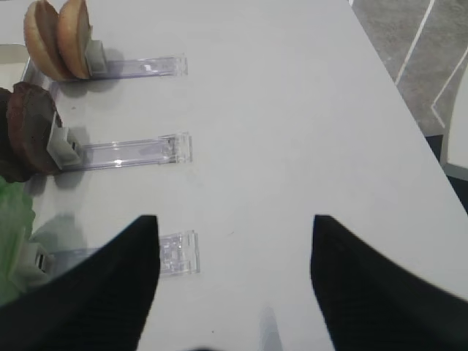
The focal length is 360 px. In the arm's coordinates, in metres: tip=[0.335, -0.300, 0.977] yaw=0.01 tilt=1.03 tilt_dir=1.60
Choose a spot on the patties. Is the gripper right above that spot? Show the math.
Patties: at (29, 128)
Spot straight below the gripper: below the picture
Error right in the picture ≈ -0.165 m
Error up in the picture ≈ 0.148 m
Picture right, in the arm's axes = (cos(yaw), sin(yaw)) = (cos(0.01), sin(0.01)) = (1.000, 0.010)
Picture up, in the arm's axes = (-sin(yaw), cos(yaw)) = (-0.010, 1.000)
Move = error right × picture right + error up × picture up = -0.165 × (1.000, 0.010) + 0.148 × (-0.010, 1.000) = (-0.166, 0.146) m
New position = tip + move = (0.335, -0.300) + (-0.166, 0.146) = (0.169, -0.154) m
Distance to move = √((-0.166)² + 0.146²) = 0.221 m
Lined up (within 0.02 m)? 0.221 ≥ 0.02, so no
